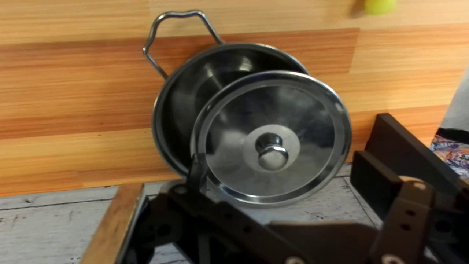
Does the steel lid measure less than 0.07 metres in width? Yes or no? no
Camera directions only: what left/right, up/down and forward/back move takes the steel pot @ (183, 98) to the steel lid @ (235, 117)? Report lengths in m. Count left and down and forward as positive. -0.031, +0.012, -0.012
